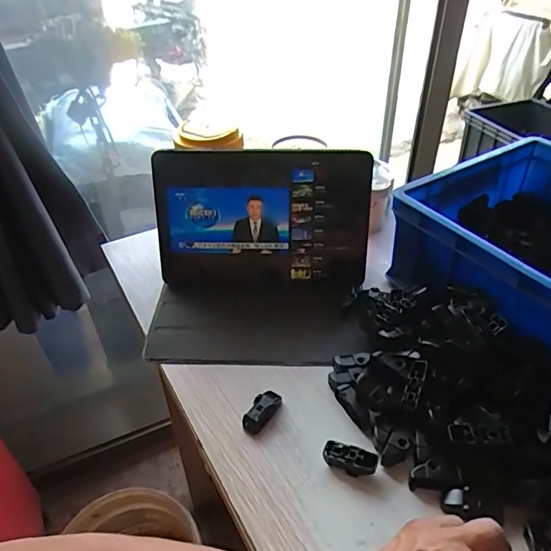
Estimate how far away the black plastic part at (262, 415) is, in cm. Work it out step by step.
Endpoints: (274, 392), (246, 432)
Actual size: about 4.7 cm
Size in the image = sqrt((274 - 246)^2 + (432 - 392)^2) = 49 px
Focal length: about 470 px
Distance = focal length * actual size / size in the image = 470 * 4.7 / 49 = 45.1 cm
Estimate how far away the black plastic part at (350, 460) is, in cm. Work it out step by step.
Endpoints: (323, 449), (375, 469)
Actual size: about 4.9 cm
Size in the image = sqrt((375 - 323)^2 + (469 - 449)^2) = 56 px
Distance = focal length * actual size / size in the image = 470 * 4.9 / 56 = 41.1 cm
